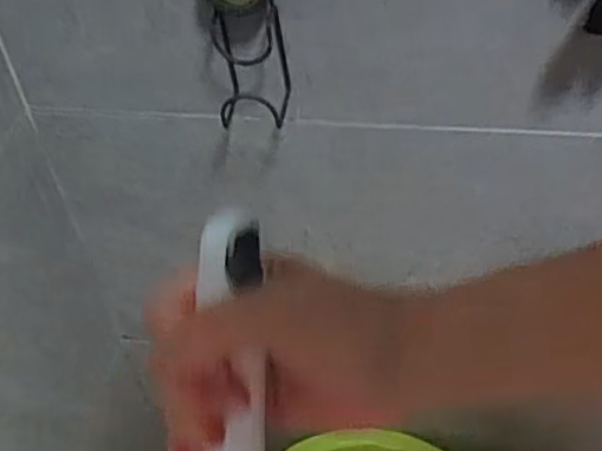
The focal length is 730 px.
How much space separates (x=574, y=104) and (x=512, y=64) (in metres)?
0.073

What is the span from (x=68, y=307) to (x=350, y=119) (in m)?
0.394

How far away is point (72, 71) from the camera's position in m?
0.697

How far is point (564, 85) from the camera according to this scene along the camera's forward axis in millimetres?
649

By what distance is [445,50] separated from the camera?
2.053ft

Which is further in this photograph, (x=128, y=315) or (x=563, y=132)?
(x=128, y=315)

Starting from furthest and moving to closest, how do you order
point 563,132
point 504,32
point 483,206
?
point 483,206 → point 563,132 → point 504,32

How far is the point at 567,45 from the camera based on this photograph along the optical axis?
0.618 m

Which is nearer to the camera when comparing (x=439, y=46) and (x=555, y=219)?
(x=439, y=46)

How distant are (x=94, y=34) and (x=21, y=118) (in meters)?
0.134

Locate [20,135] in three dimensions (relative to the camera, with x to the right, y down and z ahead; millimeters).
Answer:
(-277, -89, 738)

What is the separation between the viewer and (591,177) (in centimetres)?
72.5

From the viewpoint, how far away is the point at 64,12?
0.648 metres

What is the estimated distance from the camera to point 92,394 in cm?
90.6

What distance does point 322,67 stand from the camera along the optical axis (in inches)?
25.74

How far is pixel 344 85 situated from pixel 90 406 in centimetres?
51.9

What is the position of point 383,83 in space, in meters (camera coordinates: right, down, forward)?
(0.074, -0.127, 0.661)

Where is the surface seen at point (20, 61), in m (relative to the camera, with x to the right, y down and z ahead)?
(-0.261, -0.152, 0.699)

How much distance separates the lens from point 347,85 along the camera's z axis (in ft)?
2.192

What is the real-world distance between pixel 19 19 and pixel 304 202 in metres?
0.316

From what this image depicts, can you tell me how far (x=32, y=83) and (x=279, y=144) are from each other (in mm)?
243

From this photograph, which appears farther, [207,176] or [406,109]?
[207,176]

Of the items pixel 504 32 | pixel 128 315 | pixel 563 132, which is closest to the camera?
pixel 504 32
